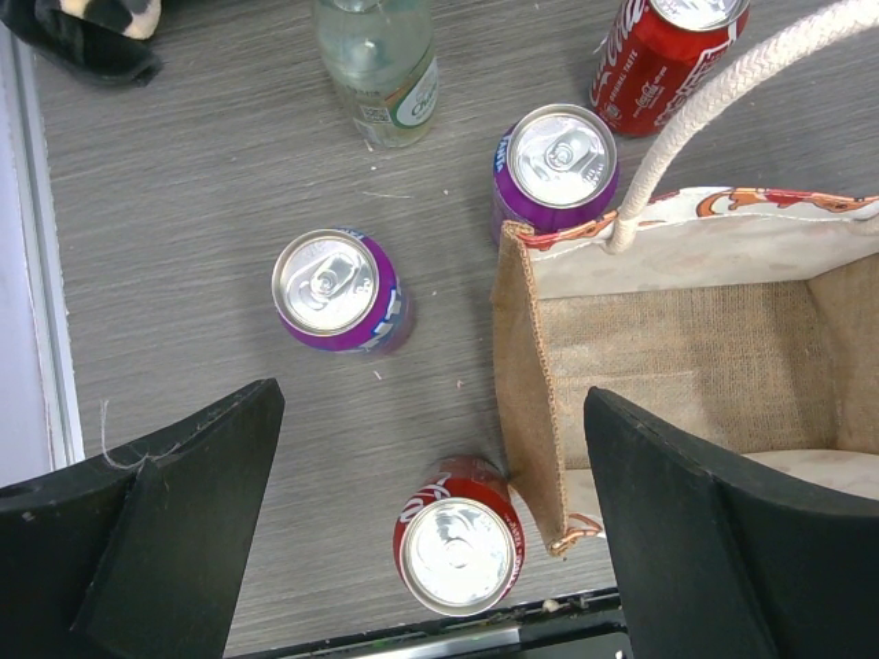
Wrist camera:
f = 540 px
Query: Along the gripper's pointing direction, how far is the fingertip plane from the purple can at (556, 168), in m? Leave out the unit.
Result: 0.150
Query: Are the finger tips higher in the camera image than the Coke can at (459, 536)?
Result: yes
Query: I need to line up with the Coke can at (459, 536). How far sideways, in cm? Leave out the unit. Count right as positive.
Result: 1.1
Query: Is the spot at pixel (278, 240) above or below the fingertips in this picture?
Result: above
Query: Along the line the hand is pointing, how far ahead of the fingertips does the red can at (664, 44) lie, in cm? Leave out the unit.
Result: 21.5
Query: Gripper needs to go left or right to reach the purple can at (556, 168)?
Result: right
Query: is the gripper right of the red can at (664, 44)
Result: no
